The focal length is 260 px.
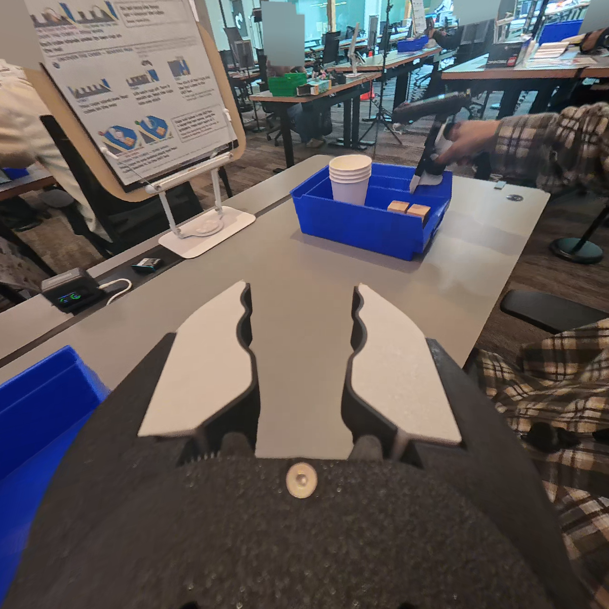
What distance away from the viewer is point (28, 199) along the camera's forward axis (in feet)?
9.692

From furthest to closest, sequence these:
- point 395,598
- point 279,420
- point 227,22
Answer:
point 227,22, point 279,420, point 395,598

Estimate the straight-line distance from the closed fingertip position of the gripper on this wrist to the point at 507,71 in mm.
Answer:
1900

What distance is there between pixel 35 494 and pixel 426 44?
16.393 ft

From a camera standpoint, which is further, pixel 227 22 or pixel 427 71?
pixel 227 22

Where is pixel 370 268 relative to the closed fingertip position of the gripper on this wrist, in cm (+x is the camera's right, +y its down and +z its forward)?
(13.3, -6.3, 36.6)

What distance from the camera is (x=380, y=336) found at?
9.1cm

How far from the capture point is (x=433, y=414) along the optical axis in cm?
6.6

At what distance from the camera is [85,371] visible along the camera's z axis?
0.281m

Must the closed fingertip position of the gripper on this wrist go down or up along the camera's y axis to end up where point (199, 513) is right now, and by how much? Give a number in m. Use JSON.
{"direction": "down", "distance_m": 0.046}

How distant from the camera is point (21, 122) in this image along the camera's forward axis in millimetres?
894

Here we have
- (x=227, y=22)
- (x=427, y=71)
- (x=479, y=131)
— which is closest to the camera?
(x=479, y=131)

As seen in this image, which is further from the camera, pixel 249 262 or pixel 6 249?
pixel 6 249

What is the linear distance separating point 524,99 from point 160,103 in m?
4.881

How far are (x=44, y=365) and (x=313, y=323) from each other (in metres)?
0.345

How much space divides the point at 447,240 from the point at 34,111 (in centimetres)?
138.9

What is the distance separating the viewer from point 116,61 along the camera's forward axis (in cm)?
41.7

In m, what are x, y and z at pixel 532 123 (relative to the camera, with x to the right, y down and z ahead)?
(0.357, -0.283, 0.400)

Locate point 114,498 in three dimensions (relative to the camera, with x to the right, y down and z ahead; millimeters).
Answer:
(-37, 37, 49)

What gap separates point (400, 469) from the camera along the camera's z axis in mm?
51

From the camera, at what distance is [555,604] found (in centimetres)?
3.9

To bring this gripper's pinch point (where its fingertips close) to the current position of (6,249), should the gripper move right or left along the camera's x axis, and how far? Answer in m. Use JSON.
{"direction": "left", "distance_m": 1.464}

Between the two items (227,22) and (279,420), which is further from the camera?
(227,22)

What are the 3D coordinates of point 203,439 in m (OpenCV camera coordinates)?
(-0.024, 0.033, 0.062)

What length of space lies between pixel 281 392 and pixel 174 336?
283mm

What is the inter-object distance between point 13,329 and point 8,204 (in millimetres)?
3331

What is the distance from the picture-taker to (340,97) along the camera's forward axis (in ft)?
7.896
